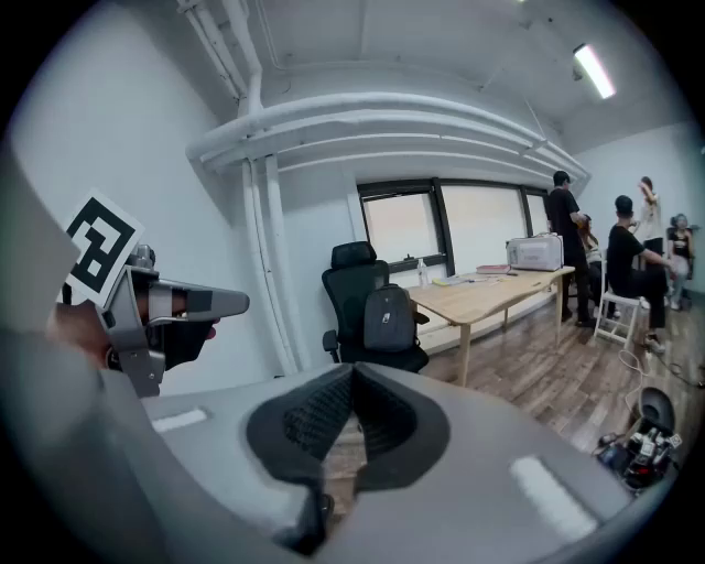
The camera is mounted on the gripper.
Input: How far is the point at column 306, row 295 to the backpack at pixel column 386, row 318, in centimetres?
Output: 68.4 cm.
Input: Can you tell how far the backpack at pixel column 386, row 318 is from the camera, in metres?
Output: 1.083 m.
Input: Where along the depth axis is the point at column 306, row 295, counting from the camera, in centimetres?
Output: 136.5 cm.
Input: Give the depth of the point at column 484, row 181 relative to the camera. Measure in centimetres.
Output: 167.2 cm.
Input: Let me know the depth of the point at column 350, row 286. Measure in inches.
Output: 49.9 in.
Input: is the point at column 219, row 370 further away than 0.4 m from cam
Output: Yes.
